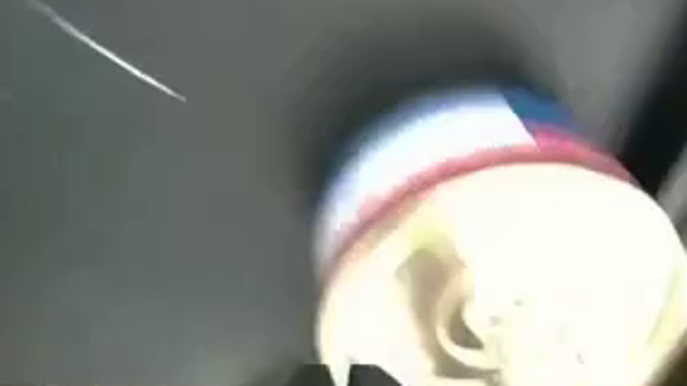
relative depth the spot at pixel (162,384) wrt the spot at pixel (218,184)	4.7 cm
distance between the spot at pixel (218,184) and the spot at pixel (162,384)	8.7 cm
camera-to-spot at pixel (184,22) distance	18.7 cm
